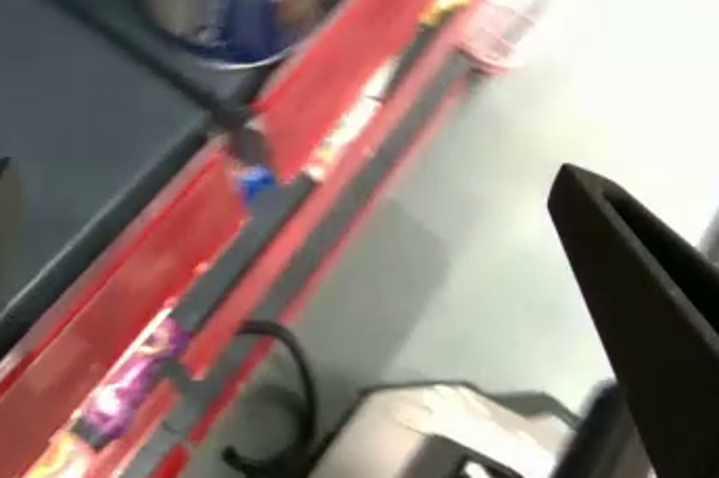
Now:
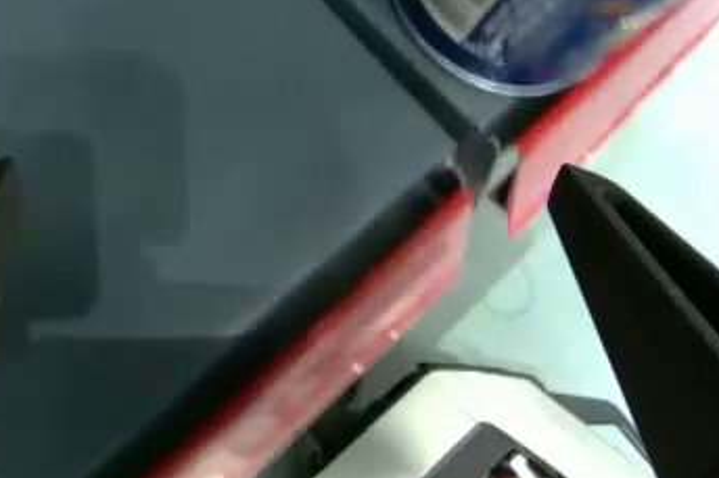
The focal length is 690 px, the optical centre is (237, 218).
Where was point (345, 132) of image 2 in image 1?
[118, 116]
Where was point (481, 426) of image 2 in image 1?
[429, 439]
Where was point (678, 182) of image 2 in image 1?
hidden
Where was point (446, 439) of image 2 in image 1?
[397, 458]
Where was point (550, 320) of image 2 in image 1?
[484, 333]
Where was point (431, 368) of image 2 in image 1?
[373, 392]
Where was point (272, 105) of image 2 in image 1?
[59, 105]
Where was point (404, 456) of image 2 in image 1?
out of view
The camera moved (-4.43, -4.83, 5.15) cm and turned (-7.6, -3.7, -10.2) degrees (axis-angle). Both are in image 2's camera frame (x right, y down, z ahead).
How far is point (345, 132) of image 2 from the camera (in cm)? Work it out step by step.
Match in image 1: (118, 116)
Lens distortion: small
Corrected for the turn = (118, 116) rotated by (7.6, 3.7, 10.2) degrees = (189, 6)
Parallax in x = 189 - 345 = -156 px
Pixels from centre = 189 - 237 = -48 px
Depth = (focal length · move right - pixels from centre · move ahead) / parallax = (690 · (-4.43) - (-48) · 5.15) / (-156) = (-3056.7 - (-247.2)) / (-156) = -2809.5 / (-156) = 18.0 cm
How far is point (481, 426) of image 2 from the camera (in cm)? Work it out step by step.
Match in image 1: (429, 439)
Lens distortion: small
Corrected for the turn = (429, 439) rotated by (7.6, 3.7, 10.2) degrees = (436, 379)
Parallax in y = 379 - 426 = -47 px
Pixels from centre = 379 - 218 = 161 px
Depth = (focal length · move down - pixels from centre · move ahead) / parallax = (690 · (-4.83) - 161 · 5.15) / (-47) = (-3332.7 - 829.15) / (-47) = -4161.85 / (-47) = 88.6 cm
